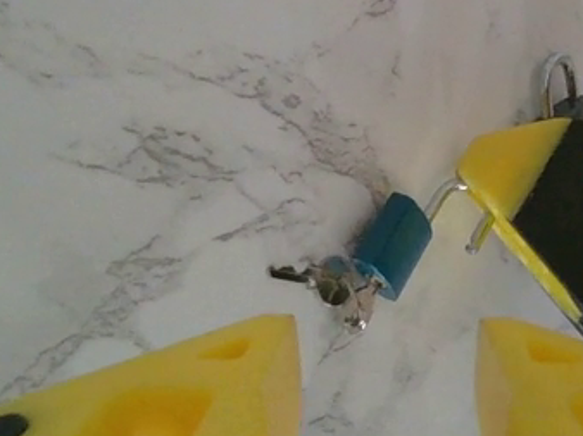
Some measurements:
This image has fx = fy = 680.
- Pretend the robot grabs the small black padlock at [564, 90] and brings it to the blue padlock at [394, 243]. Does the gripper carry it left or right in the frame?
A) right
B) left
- B
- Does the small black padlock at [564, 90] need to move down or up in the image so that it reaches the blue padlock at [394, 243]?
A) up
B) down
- B
